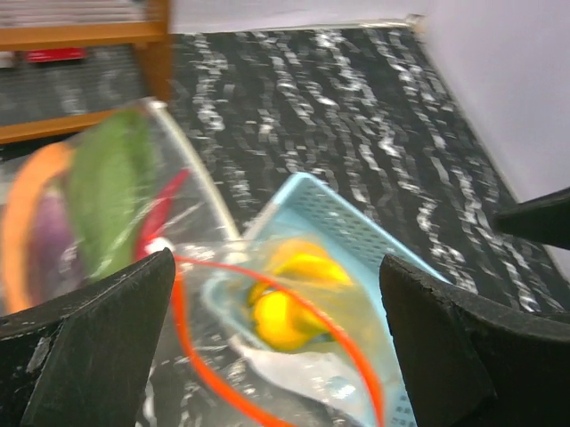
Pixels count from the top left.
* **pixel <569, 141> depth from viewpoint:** 63 cm
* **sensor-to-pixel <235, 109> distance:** 56 cm
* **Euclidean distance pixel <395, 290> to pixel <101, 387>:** 10 cm
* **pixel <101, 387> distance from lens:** 9 cm
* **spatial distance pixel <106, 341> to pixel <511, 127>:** 84 cm
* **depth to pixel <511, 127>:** 71 cm
